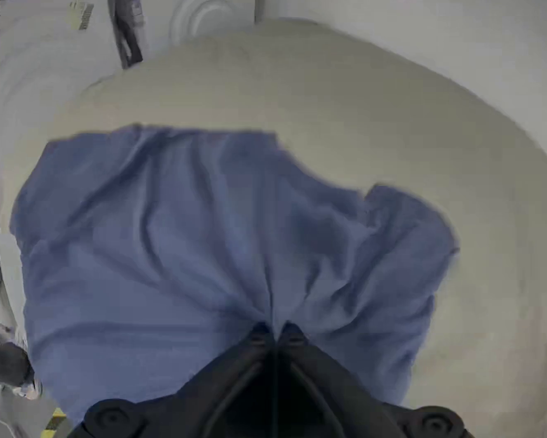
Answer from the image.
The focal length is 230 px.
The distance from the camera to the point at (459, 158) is 30.7 cm.
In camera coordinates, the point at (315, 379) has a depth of 6.3 cm.
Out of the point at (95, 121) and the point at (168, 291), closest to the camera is the point at (168, 291).
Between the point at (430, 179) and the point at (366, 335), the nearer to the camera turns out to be the point at (366, 335).
